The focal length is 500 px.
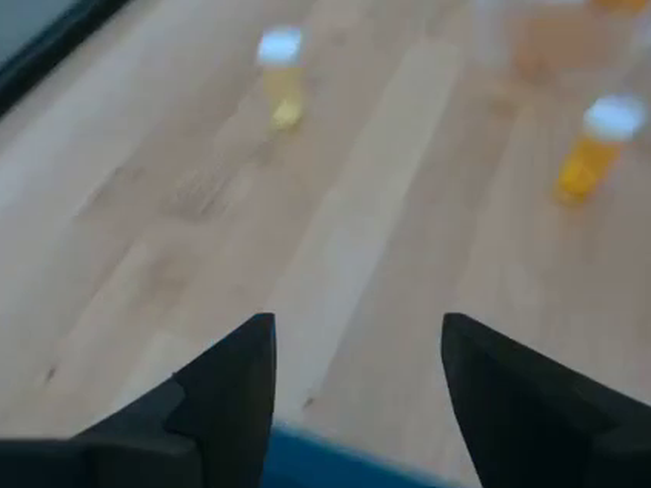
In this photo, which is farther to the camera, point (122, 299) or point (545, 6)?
point (545, 6)

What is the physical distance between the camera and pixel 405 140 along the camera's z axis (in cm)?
34.3

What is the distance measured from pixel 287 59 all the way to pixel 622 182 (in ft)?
0.739

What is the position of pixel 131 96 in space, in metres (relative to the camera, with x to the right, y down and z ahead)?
(-0.147, -0.111, 0.373)

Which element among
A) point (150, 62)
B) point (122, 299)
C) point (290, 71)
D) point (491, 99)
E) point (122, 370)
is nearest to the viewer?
point (122, 370)

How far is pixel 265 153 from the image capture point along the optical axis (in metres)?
0.340

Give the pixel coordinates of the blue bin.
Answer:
[351, 484]

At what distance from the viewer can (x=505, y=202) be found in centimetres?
31.2

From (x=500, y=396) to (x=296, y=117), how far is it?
0.298 m

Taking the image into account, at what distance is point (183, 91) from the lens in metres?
0.374

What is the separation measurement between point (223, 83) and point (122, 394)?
238mm

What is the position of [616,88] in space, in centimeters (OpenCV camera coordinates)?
(21.2, -11.3, 36.6)

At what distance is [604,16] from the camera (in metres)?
0.319

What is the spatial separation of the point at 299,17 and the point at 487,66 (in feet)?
0.527

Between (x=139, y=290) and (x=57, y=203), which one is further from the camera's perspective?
(x=57, y=203)

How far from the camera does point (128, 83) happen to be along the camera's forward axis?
38.1cm

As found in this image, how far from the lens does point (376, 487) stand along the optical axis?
0.174 m

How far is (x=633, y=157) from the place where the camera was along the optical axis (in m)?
0.330
